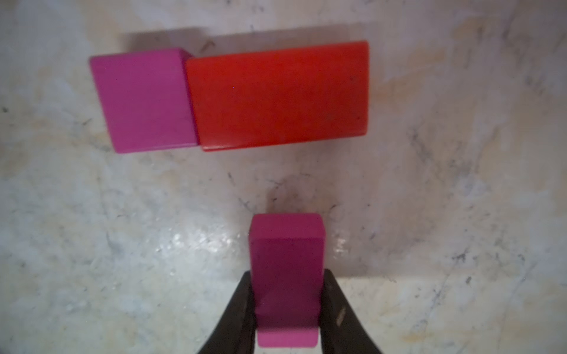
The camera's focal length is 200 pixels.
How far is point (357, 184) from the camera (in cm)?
9.3
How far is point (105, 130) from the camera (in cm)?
8.5
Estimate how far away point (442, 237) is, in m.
0.100
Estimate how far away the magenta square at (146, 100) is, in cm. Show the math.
Real span ≈ 3.1 cm
Opposite edges: (101, 105), (189, 96)
Span in pixels = √((189 − 101)² + (105 − 96)²) = 88 px
Distance from the camera = focal length × real span / span in pixels = 200 × 3.1 / 88 = 7.0 cm
